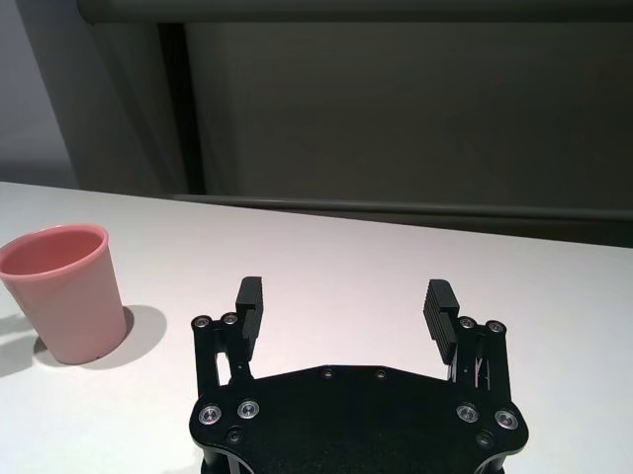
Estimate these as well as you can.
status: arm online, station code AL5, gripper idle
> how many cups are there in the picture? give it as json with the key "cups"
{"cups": 1}
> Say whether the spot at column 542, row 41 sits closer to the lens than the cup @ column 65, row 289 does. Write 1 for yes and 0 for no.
0
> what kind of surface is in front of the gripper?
a plain white tabletop
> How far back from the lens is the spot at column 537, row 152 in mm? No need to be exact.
881 mm
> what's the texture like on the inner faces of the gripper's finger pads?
they have fine ridges running across them.
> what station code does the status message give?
the station code is AL5.
